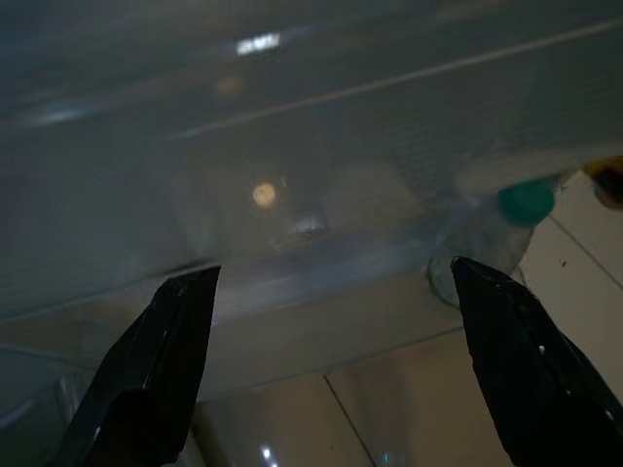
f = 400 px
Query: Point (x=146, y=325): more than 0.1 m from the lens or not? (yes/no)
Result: No.
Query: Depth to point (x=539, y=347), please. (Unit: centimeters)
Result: 7.1 cm.
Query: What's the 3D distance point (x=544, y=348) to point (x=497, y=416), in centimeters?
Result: 2.1 cm.
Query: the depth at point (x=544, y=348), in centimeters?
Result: 7.1 cm.
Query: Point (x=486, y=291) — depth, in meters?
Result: 0.092 m.
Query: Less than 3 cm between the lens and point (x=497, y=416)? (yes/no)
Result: No.
